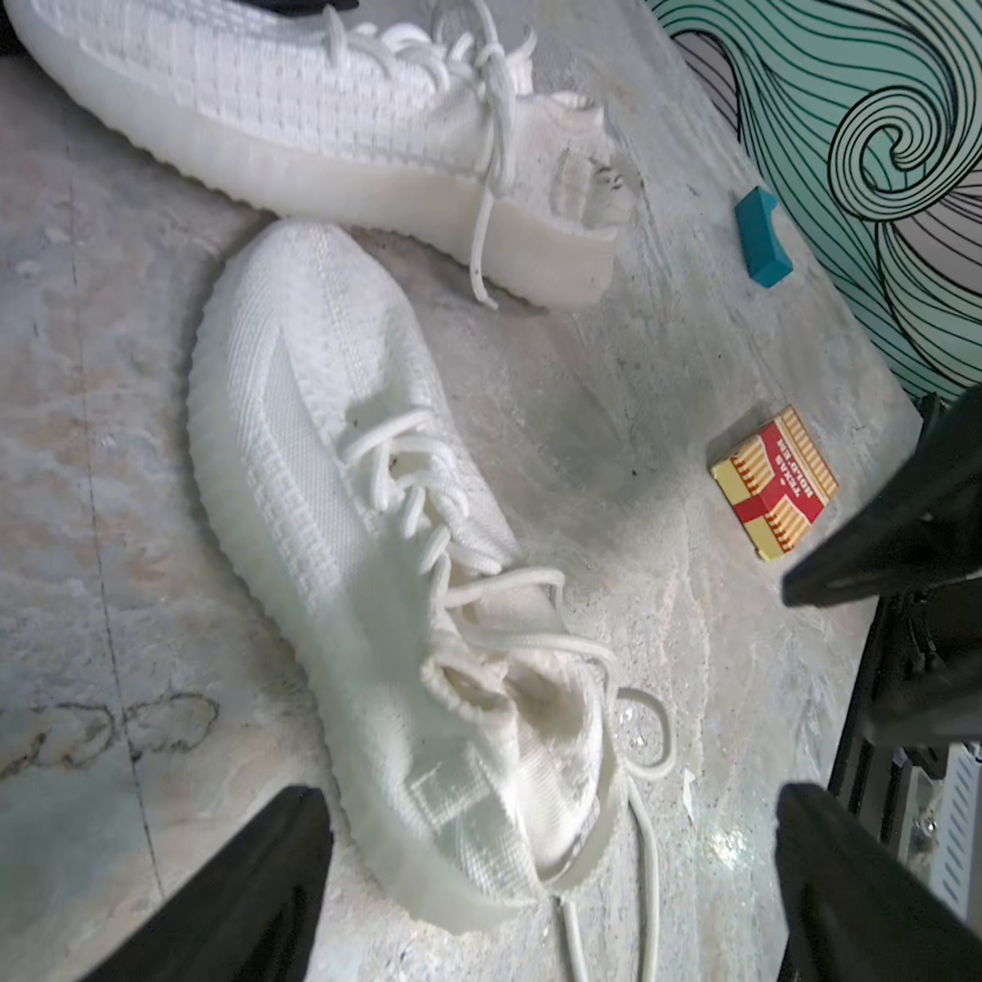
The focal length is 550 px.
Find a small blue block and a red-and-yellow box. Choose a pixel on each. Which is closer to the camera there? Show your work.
Small blue block: pixel (770, 263), depth ≈ 45.4 cm
Red-and-yellow box: pixel (776, 479), depth ≈ 35.2 cm
Depths: 35.2 < 45.4
Closer to the camera: red-and-yellow box
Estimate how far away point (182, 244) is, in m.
0.210
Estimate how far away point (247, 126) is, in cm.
19.1
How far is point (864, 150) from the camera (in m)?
0.555
